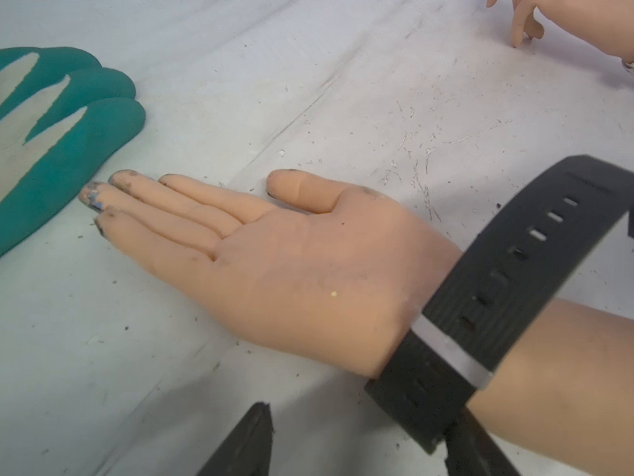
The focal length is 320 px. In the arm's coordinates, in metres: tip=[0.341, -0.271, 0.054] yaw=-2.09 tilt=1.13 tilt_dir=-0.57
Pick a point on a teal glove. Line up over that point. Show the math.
Teal glove: pixel (15, 134)
Spot straight below the gripper: (352, 440)
Error right in the picture ≈ -0.171 m
Error up in the picture ≈ 0.116 m
Picture right, in the arm's axes = (cos(yaw), sin(yaw)) = (cos(-2.09), sin(-2.09)) = (-0.496, -0.868)
Picture up, in the arm's axes = (-sin(yaw), cos(yaw)) = (0.868, -0.496)
Move = error right × picture right + error up × picture up = -0.171 × (-0.496, -0.868) + 0.116 × (0.868, -0.496) = (0.186, 0.091) m
Target = tip + move = (0.341, -0.271) + (0.186, 0.091) = (0.527, -0.180) m
Distance to move = √(0.186² + 0.091²) = 0.207 m
Lined up before moving (within 0.02 m)? 0.207 ≥ 0.02, so no
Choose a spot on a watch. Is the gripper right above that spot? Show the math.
Watch: pixel (546, 230)
Spot straight below the gripper: (352, 440)
Error right in the picture ≈ 0.041 m
Error up in the picture ≈ 0.033 m
Picture right, in the arm's axes = (cos(yaw), sin(yaw)) = (cos(-2.09), sin(-2.09)) = (-0.496, -0.868)
Picture up, in the arm's axes = (-sin(yaw), cos(yaw)) = (0.868, -0.496)
Move = error right × picture right + error up × picture up = 0.041 × (-0.496, -0.868) + 0.033 × (0.868, -0.496) = (0.008, -0.052) m
Target = tip + move = (0.341, -0.271) + (0.008, -0.052) = (0.349, -0.323) m
Distance to move = √(0.008² + (-0.052)²) = 0.053 m
Lined up (within 0.02 m)? 0.053 ≥ 0.02, so no
